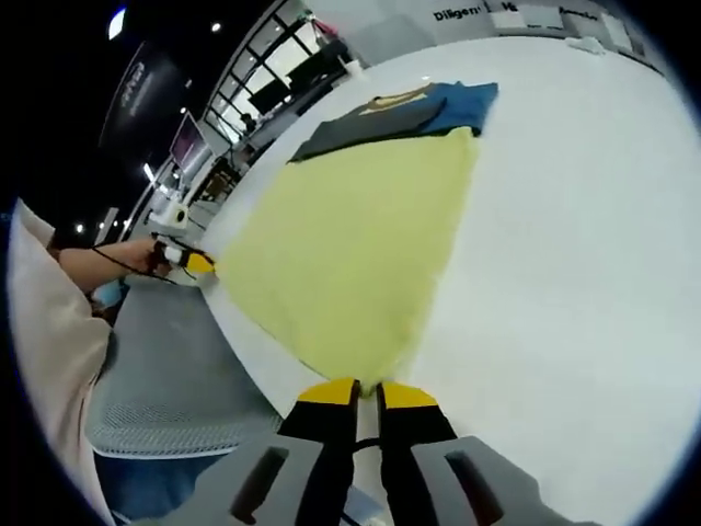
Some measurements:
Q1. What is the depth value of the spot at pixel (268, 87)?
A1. 202.3 cm

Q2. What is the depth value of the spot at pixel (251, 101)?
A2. 198.2 cm

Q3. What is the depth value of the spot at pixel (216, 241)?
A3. 46.6 cm

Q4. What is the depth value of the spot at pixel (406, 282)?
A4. 14.4 cm

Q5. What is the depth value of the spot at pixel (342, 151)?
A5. 30.3 cm

